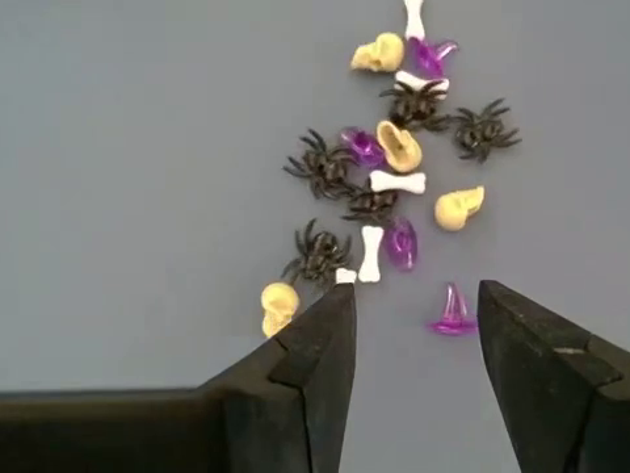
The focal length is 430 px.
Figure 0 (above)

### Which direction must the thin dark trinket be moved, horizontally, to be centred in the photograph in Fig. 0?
left

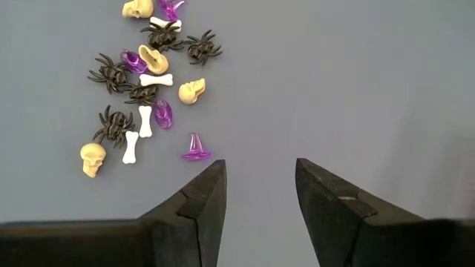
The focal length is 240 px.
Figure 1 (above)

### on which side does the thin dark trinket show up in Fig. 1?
left

